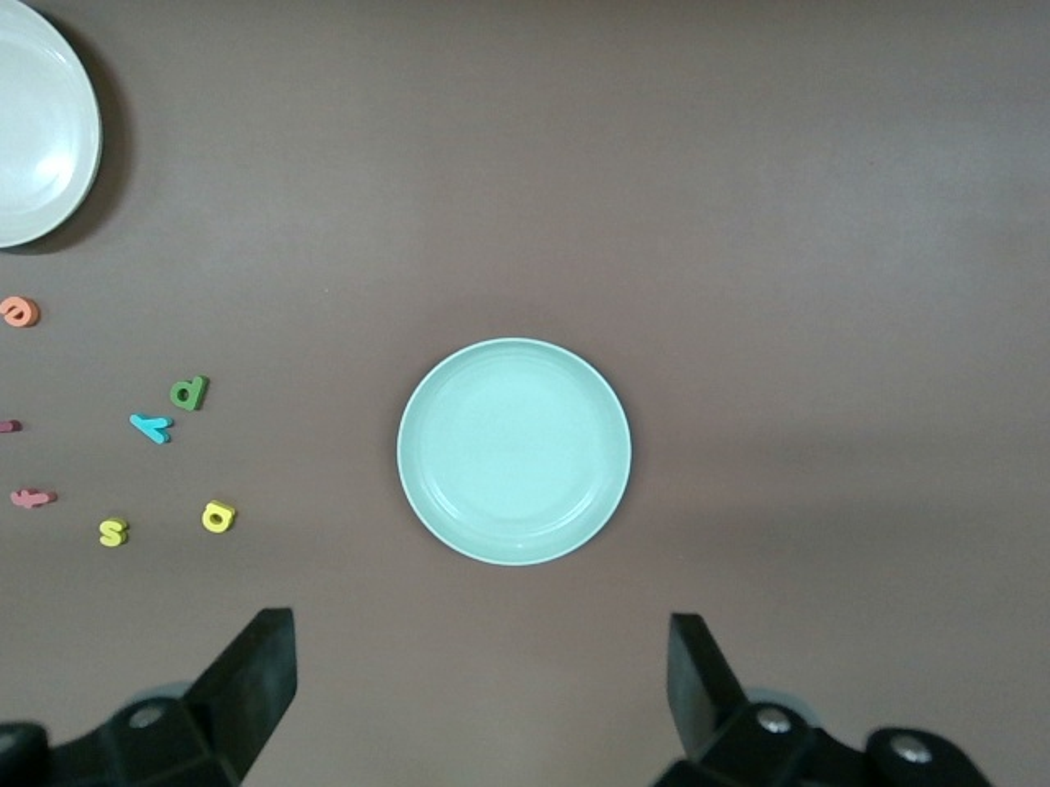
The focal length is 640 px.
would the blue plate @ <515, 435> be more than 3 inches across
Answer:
Yes
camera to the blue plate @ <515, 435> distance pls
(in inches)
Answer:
22.0 inches
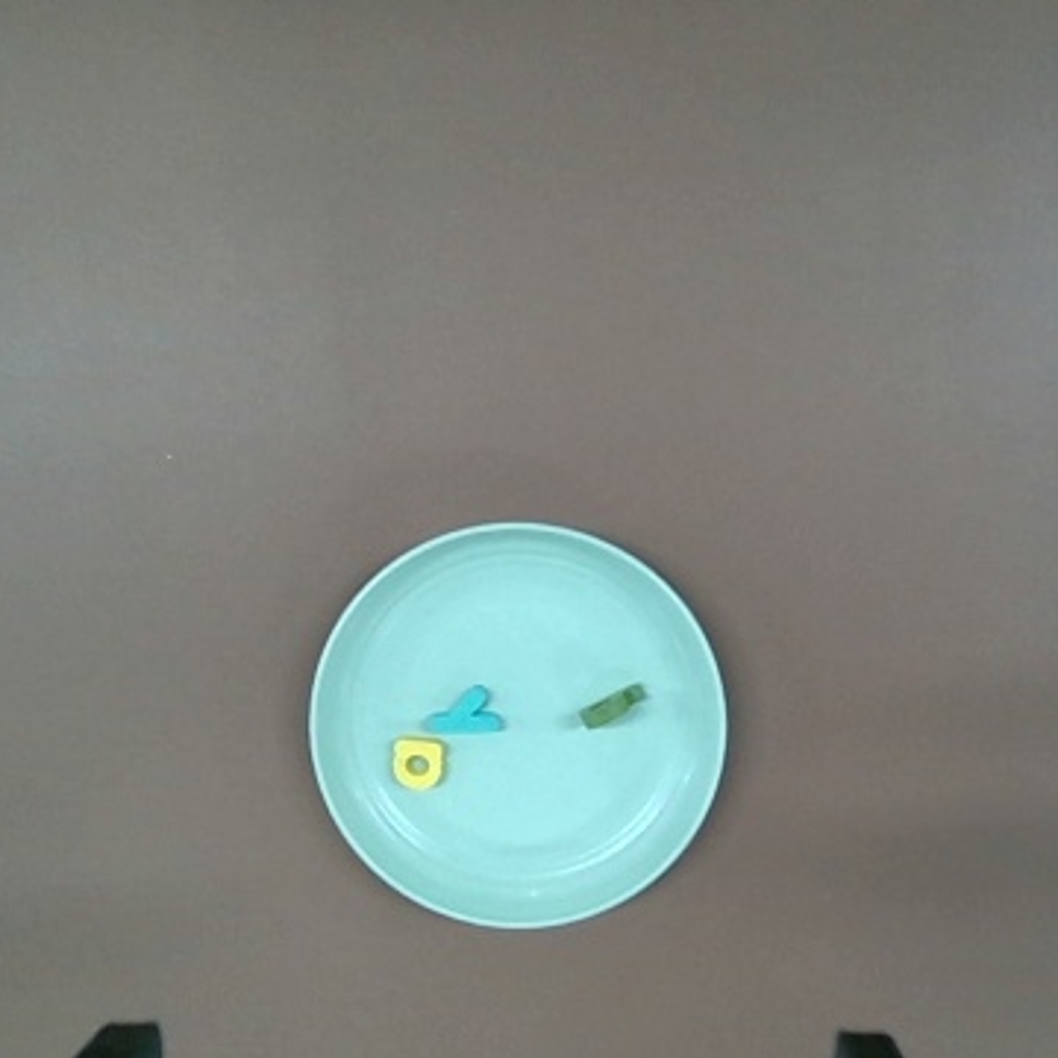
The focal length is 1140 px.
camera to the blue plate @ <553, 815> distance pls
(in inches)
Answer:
22.5 inches
